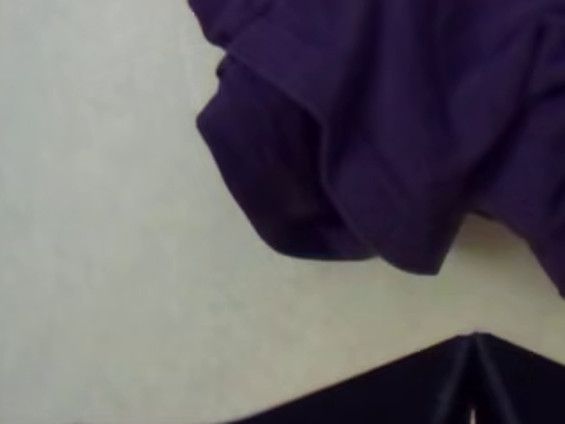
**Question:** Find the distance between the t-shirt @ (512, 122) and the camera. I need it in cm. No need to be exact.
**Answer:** approx. 15cm

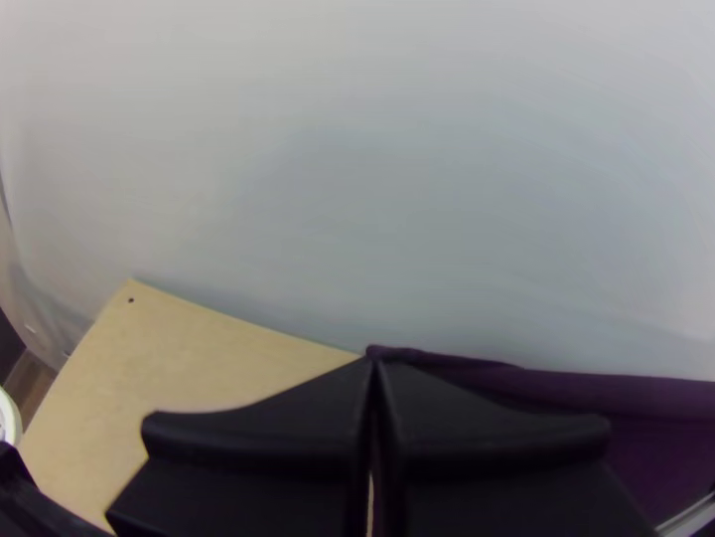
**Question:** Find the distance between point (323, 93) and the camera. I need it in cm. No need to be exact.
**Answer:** approx. 21cm

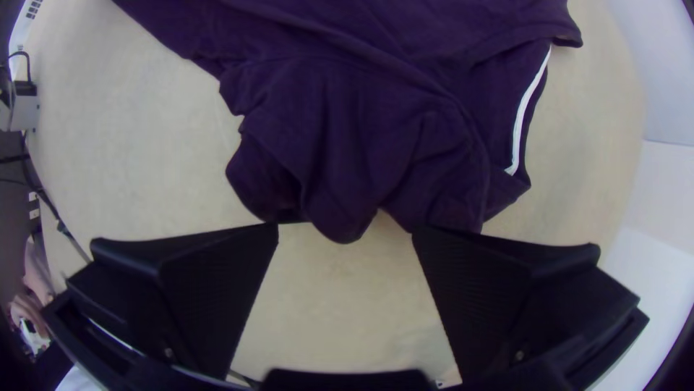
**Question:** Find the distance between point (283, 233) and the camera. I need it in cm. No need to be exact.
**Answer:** approx. 17cm

